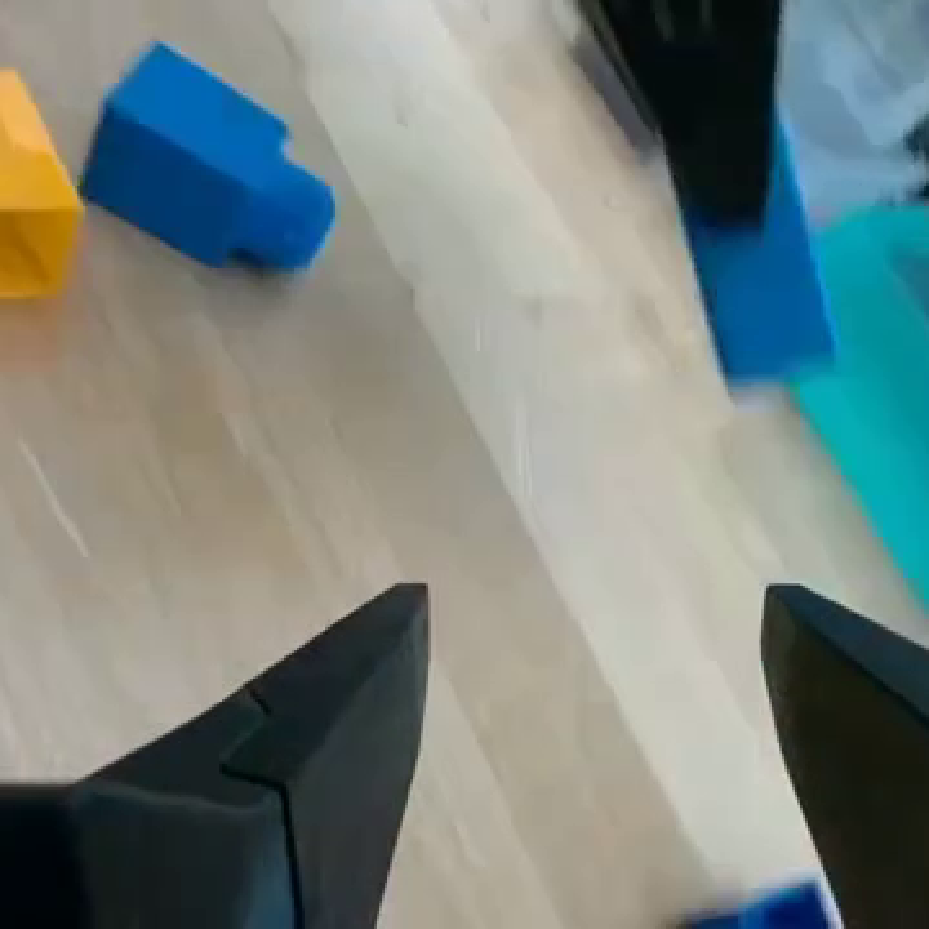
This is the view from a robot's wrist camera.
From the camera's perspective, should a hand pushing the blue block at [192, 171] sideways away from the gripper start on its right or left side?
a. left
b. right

b

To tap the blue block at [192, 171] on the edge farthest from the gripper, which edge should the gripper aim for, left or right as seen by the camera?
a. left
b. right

a

